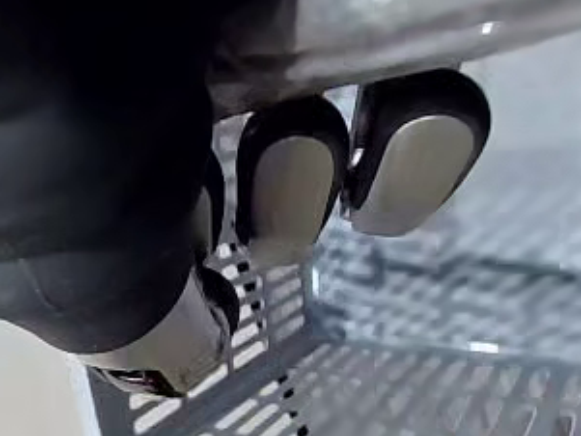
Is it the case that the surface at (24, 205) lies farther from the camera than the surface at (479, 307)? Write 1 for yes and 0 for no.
0
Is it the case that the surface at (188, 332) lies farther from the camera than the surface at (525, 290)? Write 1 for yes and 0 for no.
0
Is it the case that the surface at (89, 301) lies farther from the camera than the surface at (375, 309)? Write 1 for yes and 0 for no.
0
